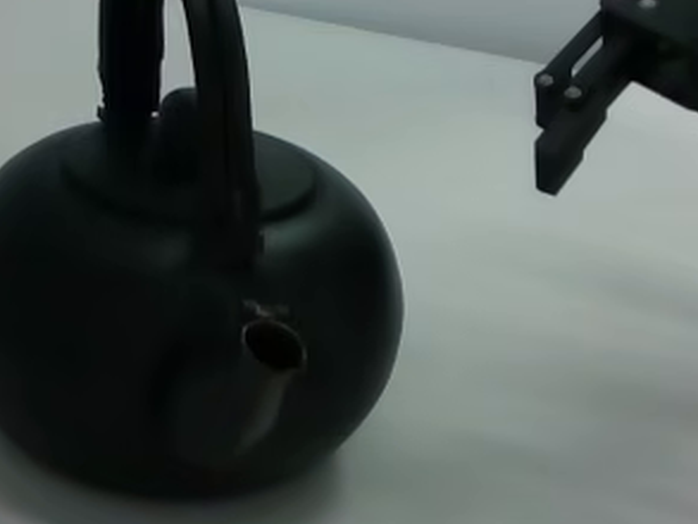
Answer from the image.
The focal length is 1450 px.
How far does the camera sit from the spot at pixel (x=565, y=510)?
roughly 0.446 m
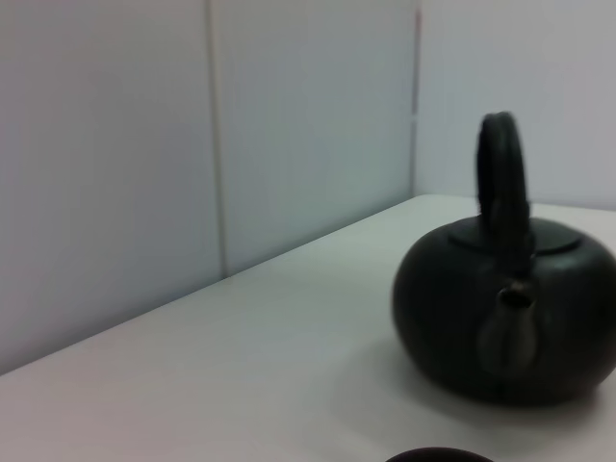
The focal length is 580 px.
How far does the camera sit from the spot at pixel (x=320, y=256)?
roughly 0.600 m
